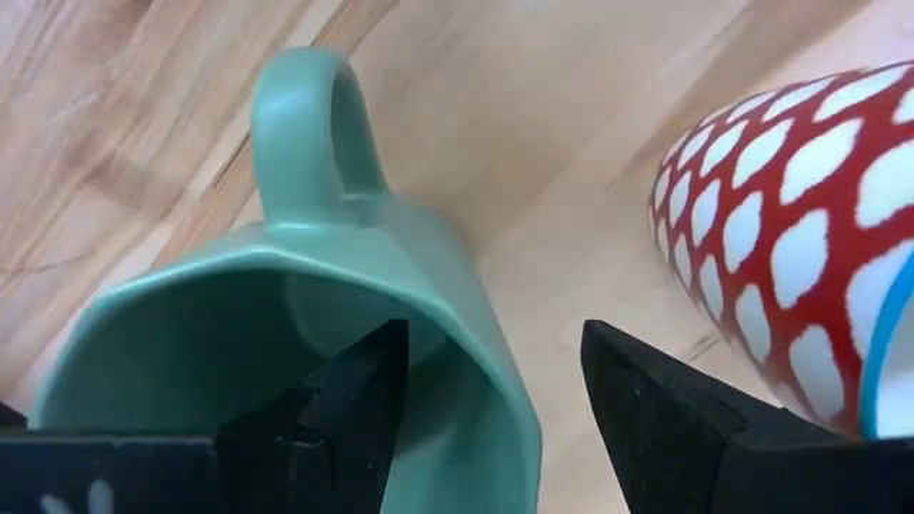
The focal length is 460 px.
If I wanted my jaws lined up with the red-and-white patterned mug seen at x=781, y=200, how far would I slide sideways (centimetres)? Should be 5 cm right.
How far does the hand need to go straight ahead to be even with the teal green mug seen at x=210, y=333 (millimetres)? About 10 mm.
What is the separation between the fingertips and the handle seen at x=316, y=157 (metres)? Around 0.06 m to the handle seen at x=316, y=157.
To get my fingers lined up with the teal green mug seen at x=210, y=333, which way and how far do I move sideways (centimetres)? Looks like 8 cm left.
